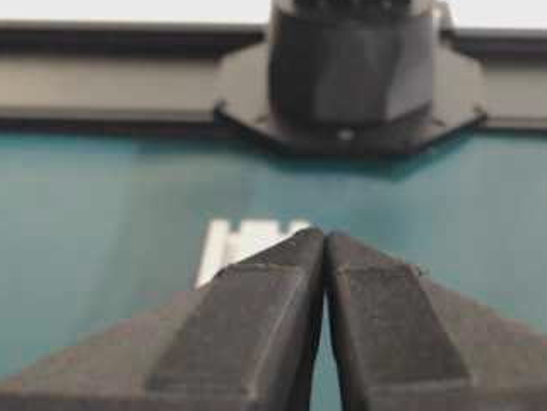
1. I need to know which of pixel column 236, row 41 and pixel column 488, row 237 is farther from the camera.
pixel column 236, row 41
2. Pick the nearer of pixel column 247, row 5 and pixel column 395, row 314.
pixel column 395, row 314
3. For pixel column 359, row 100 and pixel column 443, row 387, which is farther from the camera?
pixel column 359, row 100
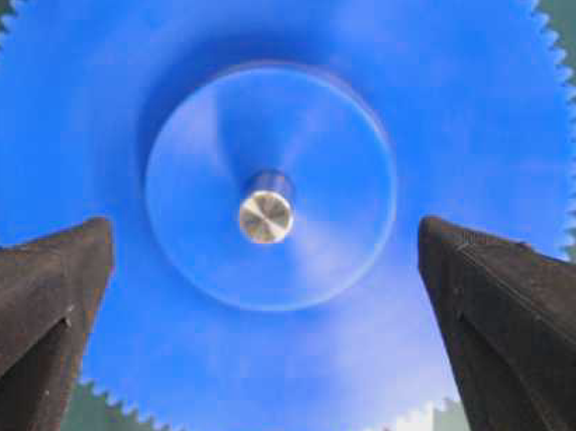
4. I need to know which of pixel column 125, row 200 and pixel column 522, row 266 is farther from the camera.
pixel column 125, row 200
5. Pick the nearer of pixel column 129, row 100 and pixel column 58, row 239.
pixel column 58, row 239
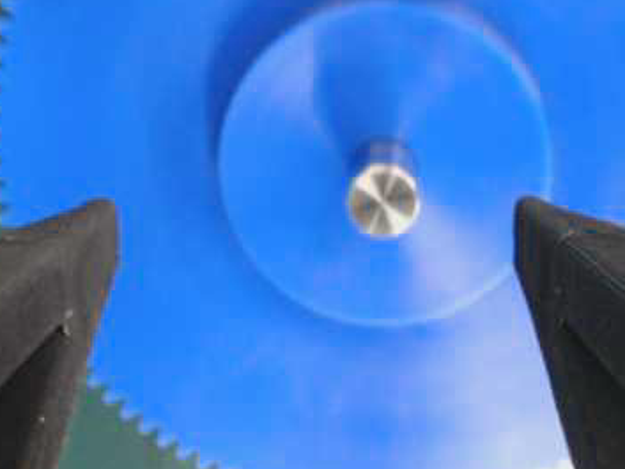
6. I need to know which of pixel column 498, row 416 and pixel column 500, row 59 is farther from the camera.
pixel column 498, row 416
